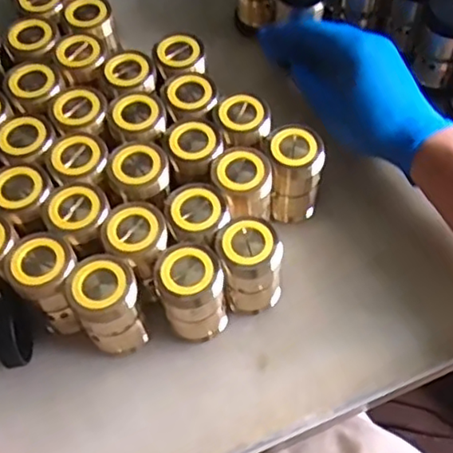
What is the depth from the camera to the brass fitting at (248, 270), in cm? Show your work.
Opposite edges: (248, 216), (248, 313)
Physical span parallel to the image plane ≈ 6.5 cm
Apparent span = 313 − 216 = 97 px
Focal length ≈ 620 px
Depth = focal length × physical span ÷ apparent span = 620 × 6.5 ÷ 97 = 41.5 cm
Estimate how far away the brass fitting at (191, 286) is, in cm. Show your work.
Opposite edges: (191, 243), (191, 341)
Physical span parallel to the image plane ≈ 6.4 cm
Apparent span = 341 − 243 = 98 px
Depth = focal length × physical span ÷ apparent span = 620 × 6.4 ÷ 98 = 40.5 cm
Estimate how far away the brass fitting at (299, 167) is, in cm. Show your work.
Opposite edges: (294, 123), (300, 221)
Physical span parallel to the image plane ≈ 7.2 cm
Apparent span = √((300 − 294)² + (221 − 123)²) = 98 px
Depth = focal length × physical span ÷ apparent span = 620 × 7.2 ÷ 98 = 45.6 cm
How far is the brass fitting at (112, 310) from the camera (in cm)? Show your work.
Opposite edges: (91, 256), (124, 353)
Physical span parallel to the image plane ≈ 6.6 cm
Apparent span = √((124 − 91)² + (353 − 256)²) = 102 px
Depth = focal length × physical span ÷ apparent span = 620 × 6.6 ÷ 102 = 40.1 cm
